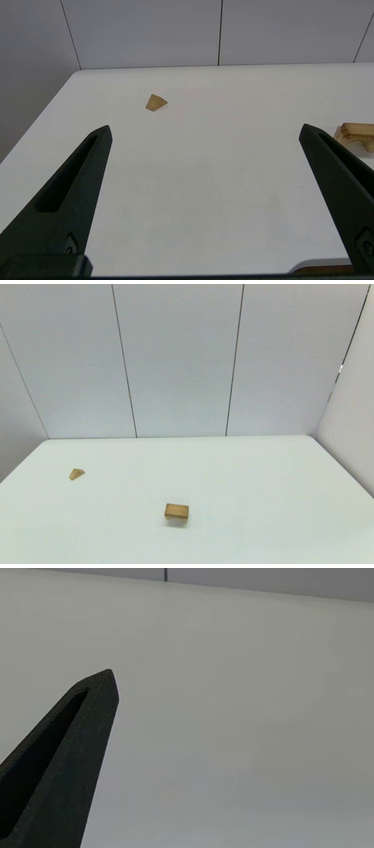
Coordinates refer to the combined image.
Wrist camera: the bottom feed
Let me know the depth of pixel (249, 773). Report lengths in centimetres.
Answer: Pixel (249, 773) sits about 40.2 centimetres away.
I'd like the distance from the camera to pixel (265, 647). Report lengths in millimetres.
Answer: About 575 millimetres.
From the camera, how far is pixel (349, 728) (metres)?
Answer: Estimated at 0.452 metres.
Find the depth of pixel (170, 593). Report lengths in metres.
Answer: I'd say 0.693 metres.
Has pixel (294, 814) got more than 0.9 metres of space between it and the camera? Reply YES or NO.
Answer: NO.
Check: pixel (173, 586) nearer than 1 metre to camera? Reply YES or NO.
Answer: YES.
